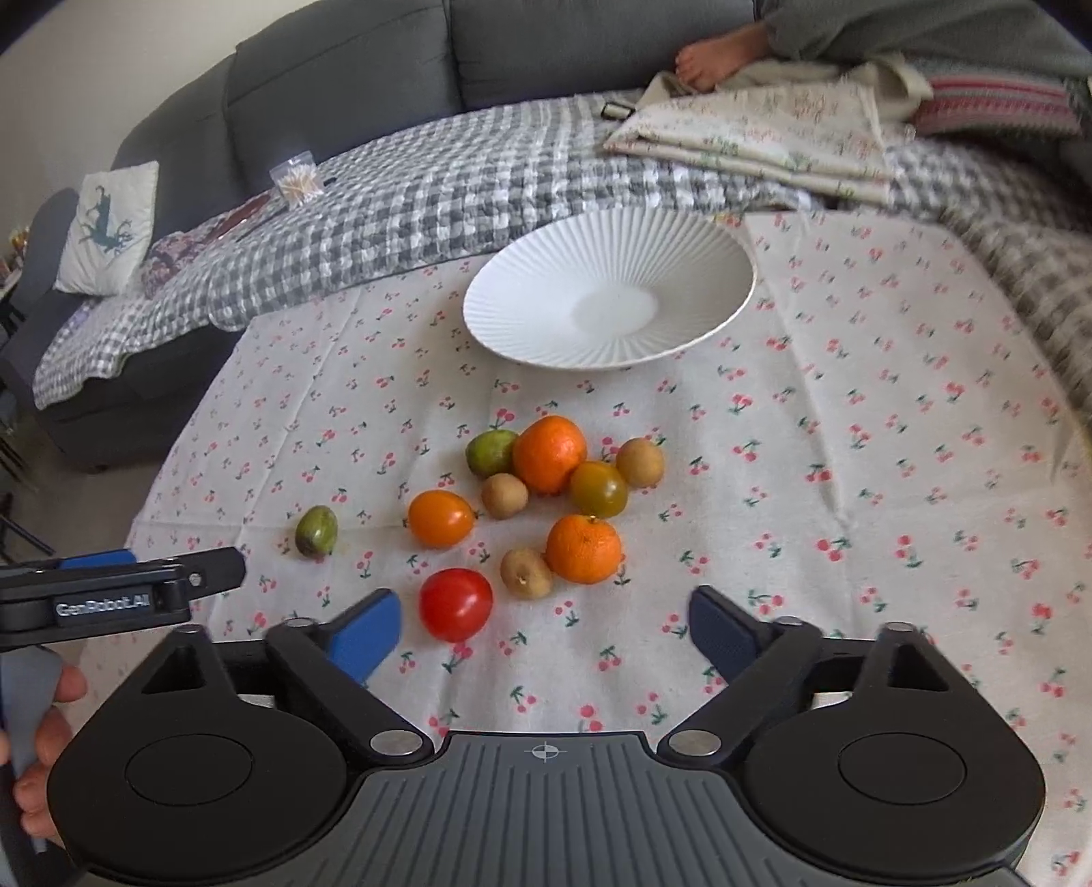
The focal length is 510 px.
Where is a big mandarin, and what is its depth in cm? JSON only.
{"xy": [551, 447], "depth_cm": 27.6}
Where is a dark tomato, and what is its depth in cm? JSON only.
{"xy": [456, 598], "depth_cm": 24.1}
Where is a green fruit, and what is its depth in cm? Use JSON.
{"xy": [316, 531], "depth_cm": 30.0}
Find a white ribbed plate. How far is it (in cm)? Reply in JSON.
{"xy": [612, 288], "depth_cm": 39.6}
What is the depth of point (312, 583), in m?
0.299
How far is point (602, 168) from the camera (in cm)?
45.9
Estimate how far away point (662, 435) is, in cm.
30.0
